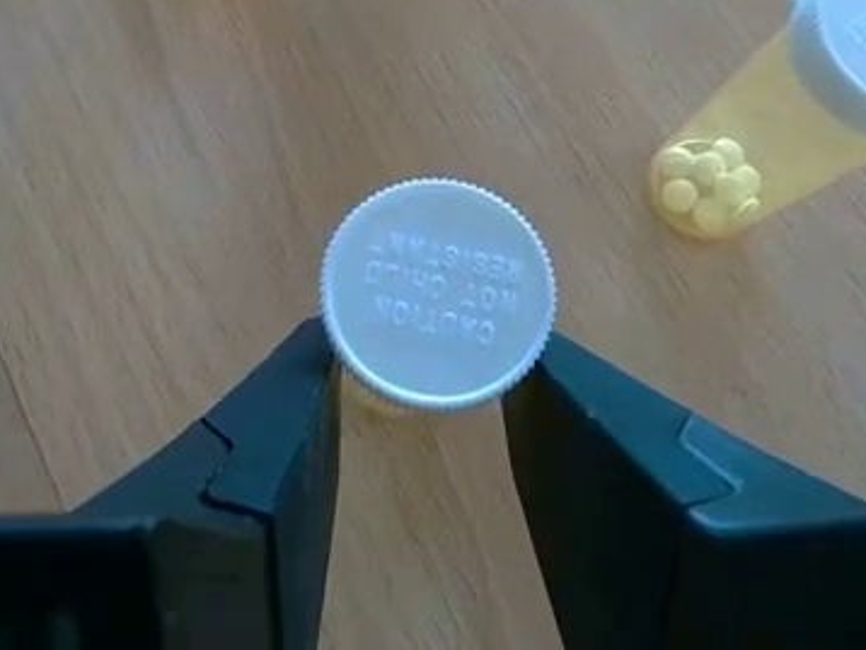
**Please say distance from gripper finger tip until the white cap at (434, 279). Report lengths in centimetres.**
The distance separating the white cap at (434, 279) from the fingertips is 2.2 centimetres.

